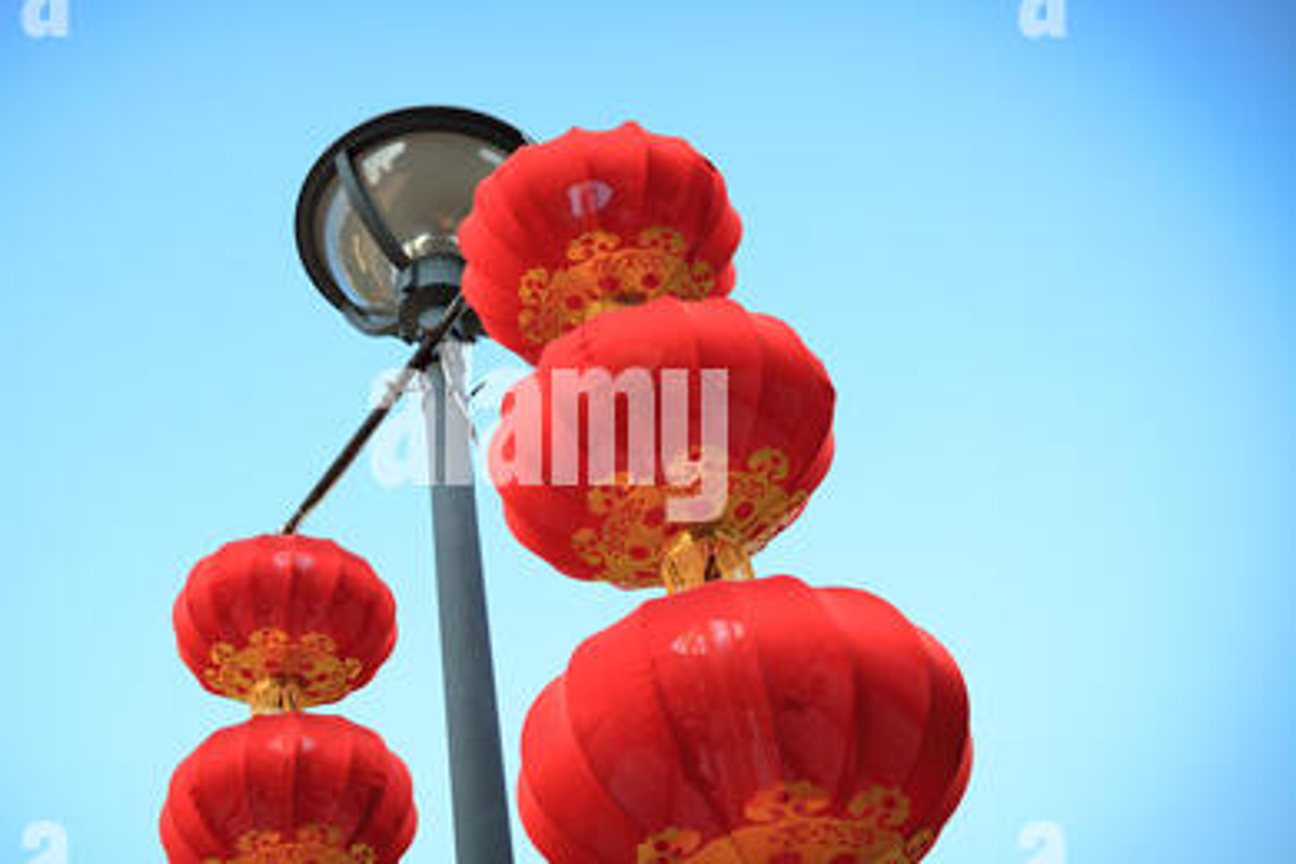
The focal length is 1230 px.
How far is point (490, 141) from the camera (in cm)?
291.0
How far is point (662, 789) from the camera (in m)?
1.490
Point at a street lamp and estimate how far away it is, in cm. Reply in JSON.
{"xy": [420, 300], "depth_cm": 284.9}
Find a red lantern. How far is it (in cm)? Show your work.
Pixel: (746, 759)
Edges: (520, 809), (965, 712)
Size in the image = √((965 - 520)² + (809 - 712)²) = 455 px
True size ≈ 55.7 cm
Depth = focal length × true size / size in the image = 1230 × 55.7 / 455 = 150.6 cm
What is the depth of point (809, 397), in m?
1.820
